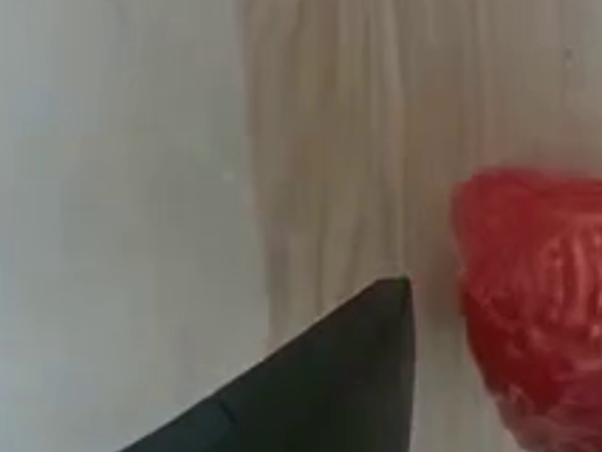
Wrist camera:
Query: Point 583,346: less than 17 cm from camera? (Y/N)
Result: Y
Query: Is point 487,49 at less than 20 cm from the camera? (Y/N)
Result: Y
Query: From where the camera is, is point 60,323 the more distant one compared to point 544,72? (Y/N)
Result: Y
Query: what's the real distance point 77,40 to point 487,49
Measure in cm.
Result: 5.1
